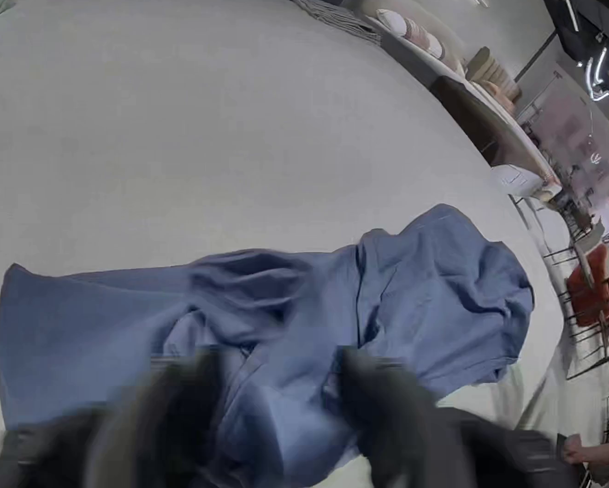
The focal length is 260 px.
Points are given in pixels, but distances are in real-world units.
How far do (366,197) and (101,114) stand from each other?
0.883ft

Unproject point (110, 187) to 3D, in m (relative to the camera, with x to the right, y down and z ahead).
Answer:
(-0.135, -0.039, 0.146)

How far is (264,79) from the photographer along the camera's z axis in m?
0.30

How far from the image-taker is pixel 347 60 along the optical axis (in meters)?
0.50

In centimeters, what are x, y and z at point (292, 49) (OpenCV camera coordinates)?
(-1.6, -36.9, 40.8)

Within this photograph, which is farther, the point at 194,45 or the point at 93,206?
the point at 194,45

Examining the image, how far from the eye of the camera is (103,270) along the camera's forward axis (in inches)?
4.81

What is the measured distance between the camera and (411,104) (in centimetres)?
51.2

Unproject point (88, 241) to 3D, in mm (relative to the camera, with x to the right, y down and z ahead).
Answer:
(-133, -1, 125)

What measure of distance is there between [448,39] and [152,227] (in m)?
3.82

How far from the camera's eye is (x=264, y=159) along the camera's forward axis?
0.22m

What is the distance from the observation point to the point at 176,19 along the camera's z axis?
1.083 ft

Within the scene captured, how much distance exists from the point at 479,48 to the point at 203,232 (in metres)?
4.74

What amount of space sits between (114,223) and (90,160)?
0.214 feet

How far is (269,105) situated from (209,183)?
14.4 cm

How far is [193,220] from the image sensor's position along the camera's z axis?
0.16 m

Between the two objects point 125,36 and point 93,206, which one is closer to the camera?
point 93,206

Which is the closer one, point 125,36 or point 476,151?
point 125,36

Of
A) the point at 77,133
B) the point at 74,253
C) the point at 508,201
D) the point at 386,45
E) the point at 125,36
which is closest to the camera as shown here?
the point at 74,253

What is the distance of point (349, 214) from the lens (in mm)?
231

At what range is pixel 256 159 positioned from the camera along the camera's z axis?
21.6cm

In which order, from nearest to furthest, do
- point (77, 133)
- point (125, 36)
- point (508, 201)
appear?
point (77, 133) < point (125, 36) < point (508, 201)
